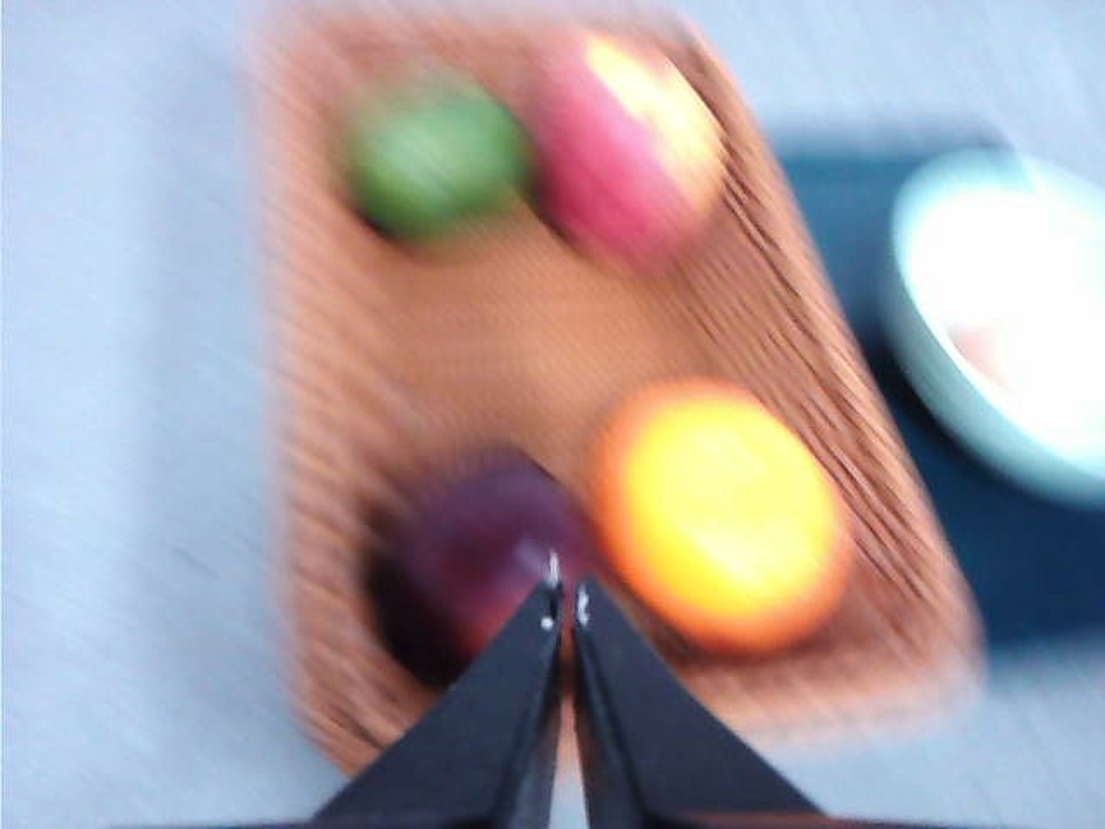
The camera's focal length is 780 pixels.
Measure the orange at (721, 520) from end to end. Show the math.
Real span ≈ 11.1 cm
Endpoints: (615, 414), (822, 621)
Span in the image = sqrt((822 - 615)^2 + (621 - 414)^2) = 293 px
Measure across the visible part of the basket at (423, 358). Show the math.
Real span ≈ 19.8 cm
Endpoints: (284, 396), (858, 357)
Span in the image = sqrt((858 - 284)^2 + (396 - 357)^2) = 575 px
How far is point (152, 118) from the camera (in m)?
0.371
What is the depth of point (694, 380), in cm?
33.5
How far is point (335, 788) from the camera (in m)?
0.244
